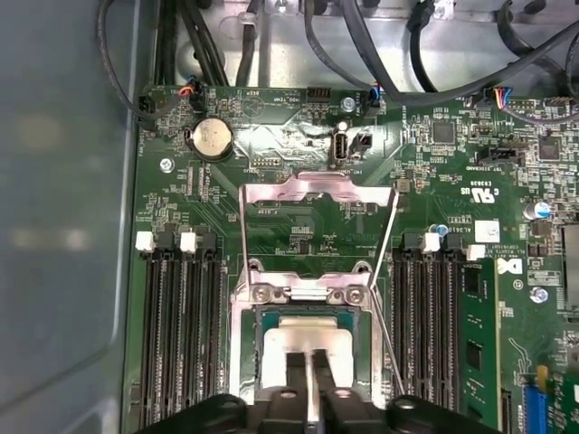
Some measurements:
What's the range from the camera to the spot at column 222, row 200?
It's roughly 18.6cm from the lens.
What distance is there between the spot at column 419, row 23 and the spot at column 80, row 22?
About 17.2cm apart.
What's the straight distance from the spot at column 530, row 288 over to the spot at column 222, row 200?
Looks like 16.7cm.
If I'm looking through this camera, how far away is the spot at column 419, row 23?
Its depth is about 20.2cm.
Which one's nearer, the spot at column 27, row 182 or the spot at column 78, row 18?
Should be the spot at column 27, row 182.
